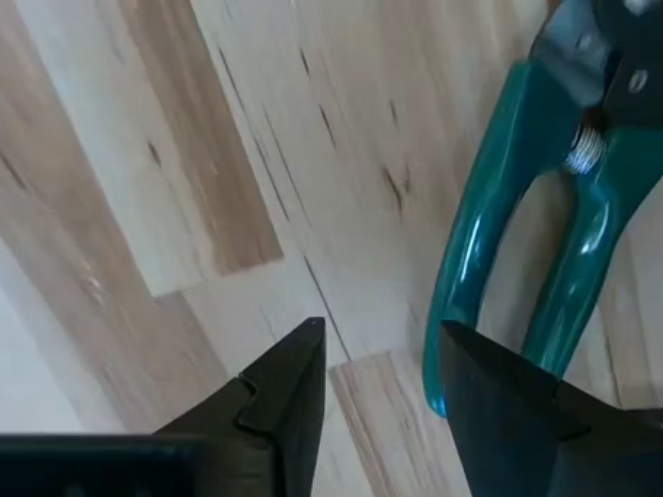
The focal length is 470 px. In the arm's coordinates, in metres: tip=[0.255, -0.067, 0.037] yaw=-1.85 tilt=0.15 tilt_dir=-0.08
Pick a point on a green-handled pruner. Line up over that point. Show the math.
Green-handled pruner: pixel (583, 118)
Going straight down, the gripper lands at: (375, 302)
Offset right in the image ≈ 0.050 m
Offset up in the image ≈ 0.053 m
Image right, in the arm's axes = (cos(yaw), sin(yaw)) = (cos(-1.85), sin(-1.85)) = (-0.276, -0.961)
Image up, in the arm's axes = (-sin(yaw), cos(yaw)) = (0.961, -0.276)
Move = offset right · image right + offset up · image up = 0.050 · (-0.276, -0.961) + 0.053 · (0.961, -0.276) = (0.037, -0.063) m
Target = tip + move = (0.255, -0.067) + (0.037, -0.063) = (0.292, -0.130) m
Distance to move = √(0.037² + (-0.063)²) = 0.073 m
Lined up already (within 0.02 m)? 0.073 ≥ 0.02, so no
